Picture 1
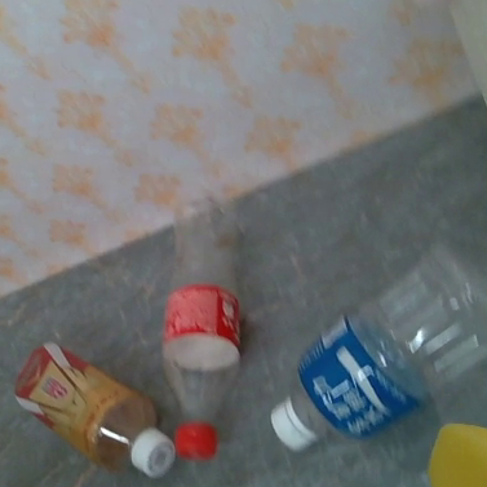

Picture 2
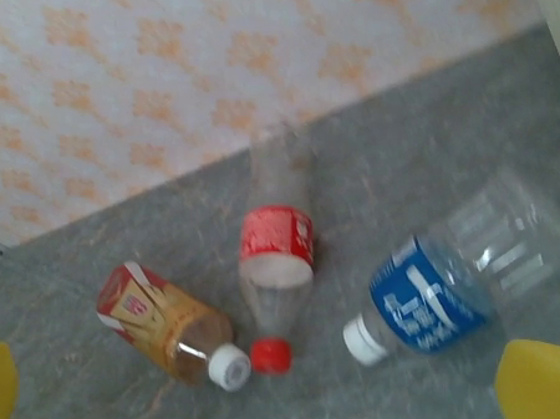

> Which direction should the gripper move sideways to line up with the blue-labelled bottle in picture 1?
right
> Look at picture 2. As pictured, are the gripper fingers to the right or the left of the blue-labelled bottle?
left
